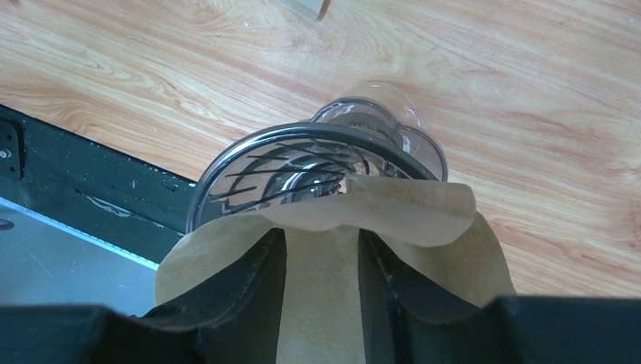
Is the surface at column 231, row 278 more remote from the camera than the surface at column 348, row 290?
No.
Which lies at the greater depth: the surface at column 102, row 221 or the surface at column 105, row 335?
Looks like the surface at column 102, row 221.
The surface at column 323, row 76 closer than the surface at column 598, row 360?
No.
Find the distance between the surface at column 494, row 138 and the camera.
The camera is 12.0 inches from the surface at column 494, row 138.
